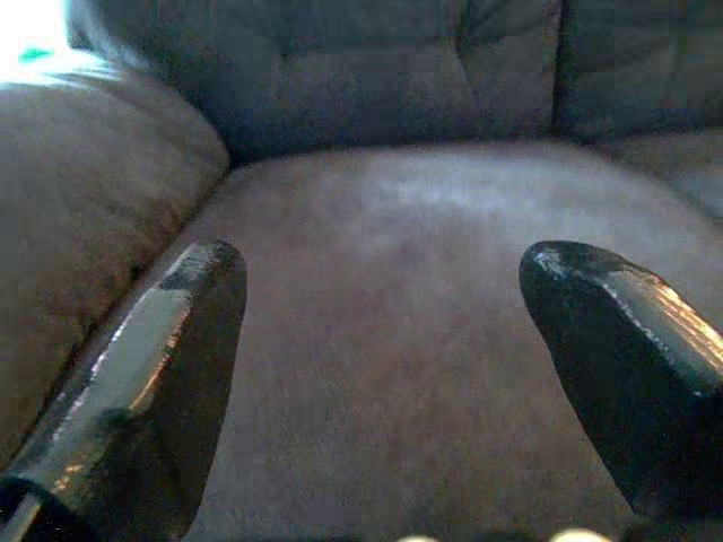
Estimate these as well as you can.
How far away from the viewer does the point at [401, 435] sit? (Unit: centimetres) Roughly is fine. Looks like 22 cm.
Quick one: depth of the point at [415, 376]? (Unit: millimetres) The point at [415, 376] sits about 243 mm away.
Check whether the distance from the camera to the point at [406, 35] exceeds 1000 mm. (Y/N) N
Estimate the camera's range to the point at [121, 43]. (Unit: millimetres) Approximately 556 mm.
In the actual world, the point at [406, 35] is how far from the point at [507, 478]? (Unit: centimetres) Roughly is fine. Somewhere around 52 cm.
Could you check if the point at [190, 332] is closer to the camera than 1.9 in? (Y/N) N
